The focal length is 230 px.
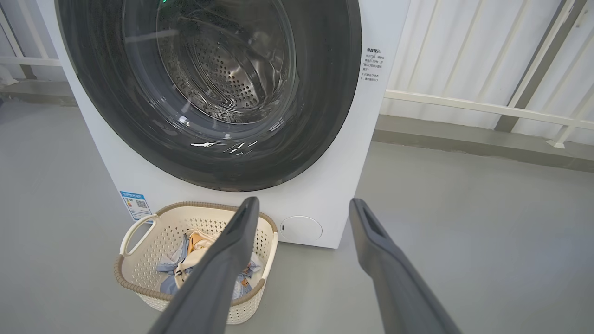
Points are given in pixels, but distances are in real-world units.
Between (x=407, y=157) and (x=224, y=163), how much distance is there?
0.907 metres

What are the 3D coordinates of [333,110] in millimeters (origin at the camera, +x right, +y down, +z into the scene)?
(56, -85, 344)

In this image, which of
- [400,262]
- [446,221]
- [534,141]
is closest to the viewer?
[400,262]

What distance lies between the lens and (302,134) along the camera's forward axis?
378 mm

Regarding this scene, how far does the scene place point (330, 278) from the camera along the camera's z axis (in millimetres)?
536

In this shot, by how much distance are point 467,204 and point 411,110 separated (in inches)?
26.07

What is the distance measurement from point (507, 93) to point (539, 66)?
0.546ft

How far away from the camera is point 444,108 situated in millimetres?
1247

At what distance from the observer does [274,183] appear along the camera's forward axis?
42.5 cm

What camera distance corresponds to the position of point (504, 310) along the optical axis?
49.2cm

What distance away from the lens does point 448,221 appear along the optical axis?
2.362 feet

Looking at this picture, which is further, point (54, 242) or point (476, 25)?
point (476, 25)

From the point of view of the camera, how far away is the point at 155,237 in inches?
19.05

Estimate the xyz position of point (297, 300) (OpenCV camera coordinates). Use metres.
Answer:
(0.003, 0.286, 0.487)

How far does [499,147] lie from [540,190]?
278 millimetres

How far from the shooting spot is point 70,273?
486mm

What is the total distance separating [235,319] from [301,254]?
0.224 meters

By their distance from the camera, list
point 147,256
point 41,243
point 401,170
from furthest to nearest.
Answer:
point 401,170, point 41,243, point 147,256

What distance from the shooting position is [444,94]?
1137 millimetres

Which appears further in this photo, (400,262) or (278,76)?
(278,76)

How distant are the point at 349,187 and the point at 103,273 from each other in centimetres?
57.6

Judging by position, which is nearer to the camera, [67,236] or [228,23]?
[228,23]

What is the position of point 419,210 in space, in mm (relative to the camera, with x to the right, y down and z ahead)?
(412, 145, 760)
